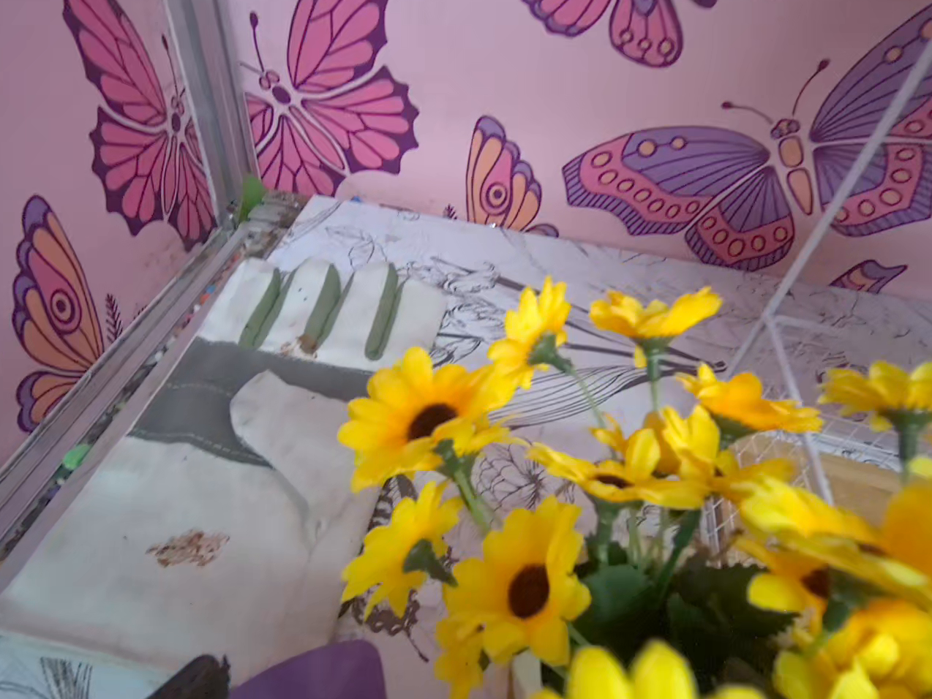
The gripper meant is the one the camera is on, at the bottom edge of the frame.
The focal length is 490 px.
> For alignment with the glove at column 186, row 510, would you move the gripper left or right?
Confirmed: left.
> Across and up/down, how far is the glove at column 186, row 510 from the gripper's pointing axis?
Go 13.1 centimeters left and 5.3 centimeters down.
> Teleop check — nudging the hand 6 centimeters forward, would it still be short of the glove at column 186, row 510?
yes
